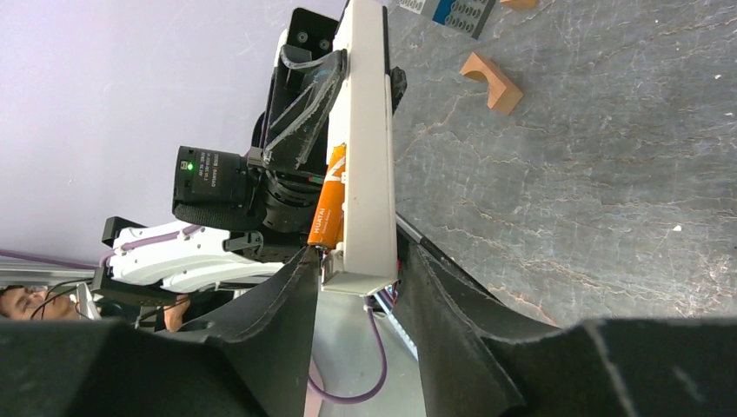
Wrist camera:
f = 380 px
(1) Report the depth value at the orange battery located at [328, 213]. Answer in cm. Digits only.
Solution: 14.9
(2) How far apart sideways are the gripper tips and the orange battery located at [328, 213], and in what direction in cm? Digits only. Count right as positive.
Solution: -1.4
